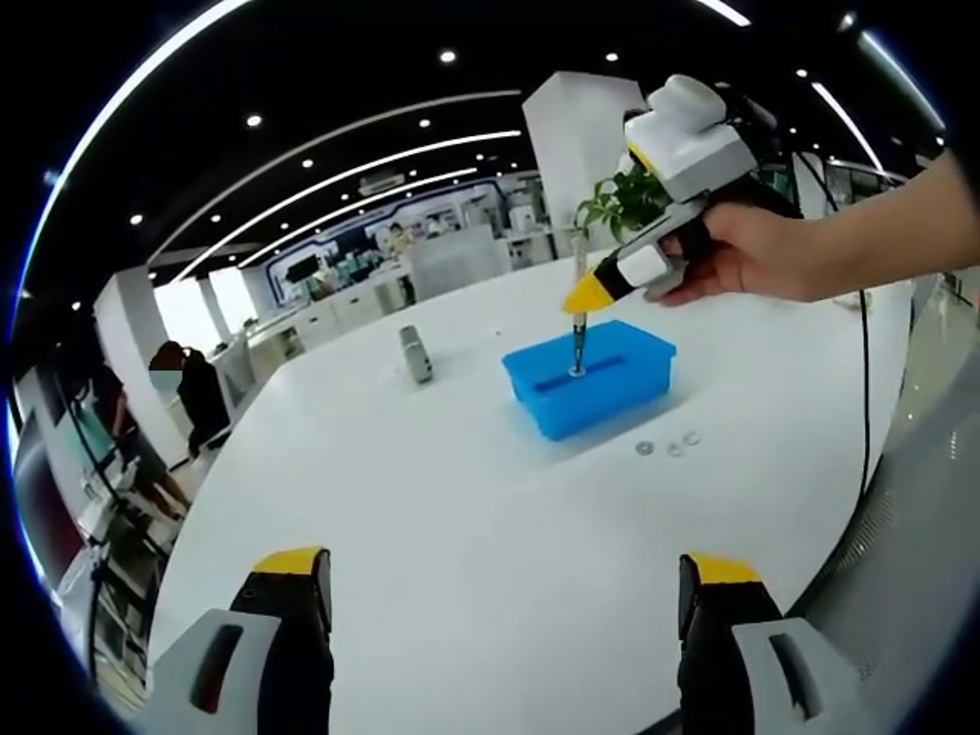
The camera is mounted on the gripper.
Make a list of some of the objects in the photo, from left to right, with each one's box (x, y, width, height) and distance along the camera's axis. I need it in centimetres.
gray cylindrical object: [400, 325, 33, 59]; 48.2 cm
blue plastic box: [502, 322, 175, 119]; 31.8 cm
green potted plant: [574, 167, 97, 76]; 59.4 cm

